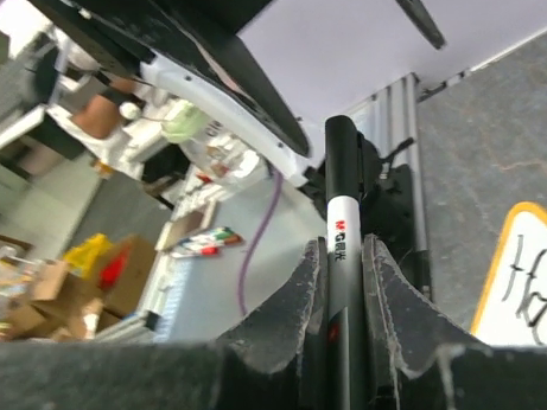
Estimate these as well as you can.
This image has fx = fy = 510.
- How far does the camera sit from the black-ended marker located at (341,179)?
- 17 centimeters
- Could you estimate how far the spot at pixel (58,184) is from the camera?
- 510 centimeters
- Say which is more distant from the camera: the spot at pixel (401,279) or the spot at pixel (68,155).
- the spot at pixel (68,155)
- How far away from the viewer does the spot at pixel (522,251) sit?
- 30 centimeters
